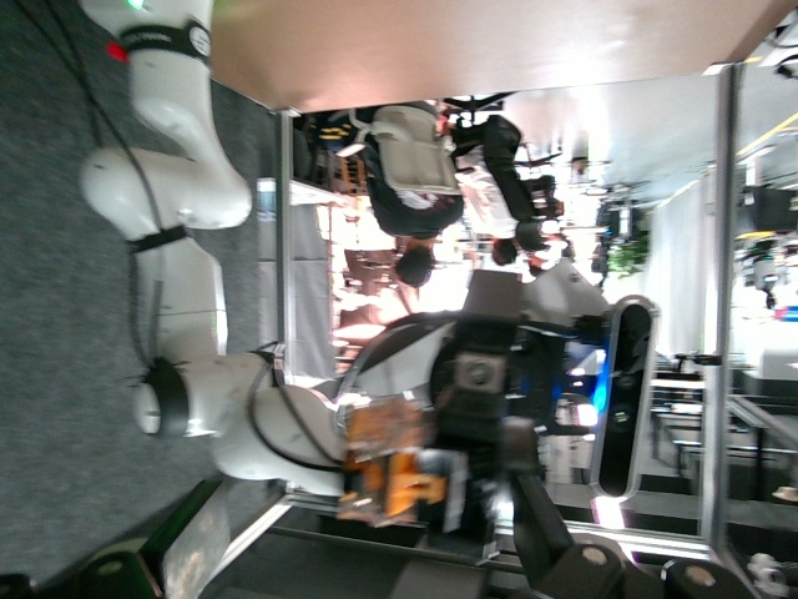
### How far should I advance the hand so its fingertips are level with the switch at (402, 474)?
About 132 mm.

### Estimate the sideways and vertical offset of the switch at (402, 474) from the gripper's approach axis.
Right by 9 mm, down by 55 mm.

